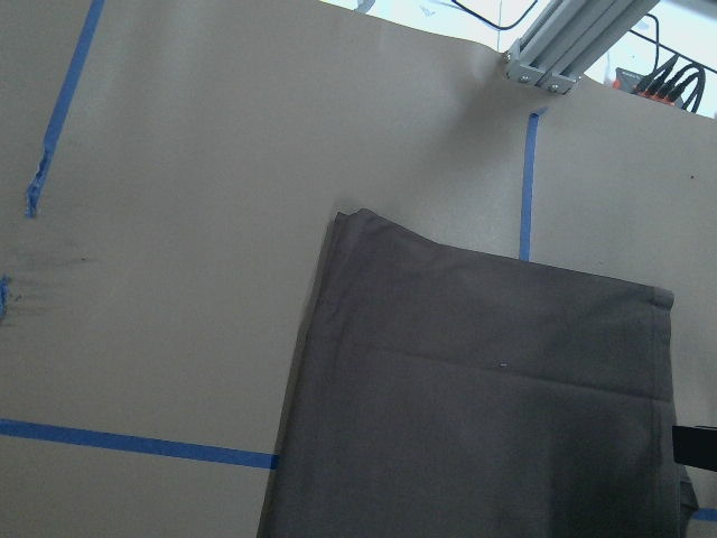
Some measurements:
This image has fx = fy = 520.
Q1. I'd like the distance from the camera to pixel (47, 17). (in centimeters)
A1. Roughly 41.8 centimeters

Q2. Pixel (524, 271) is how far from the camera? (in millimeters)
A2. Roughly 462 millimeters

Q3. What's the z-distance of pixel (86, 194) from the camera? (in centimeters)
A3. Roughly 39.2 centimeters

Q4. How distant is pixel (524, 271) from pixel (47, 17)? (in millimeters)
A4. Roughly 451 millimeters

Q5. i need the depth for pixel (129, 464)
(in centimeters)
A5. Roughly 35.4 centimeters

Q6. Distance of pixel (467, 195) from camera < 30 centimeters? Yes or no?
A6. No

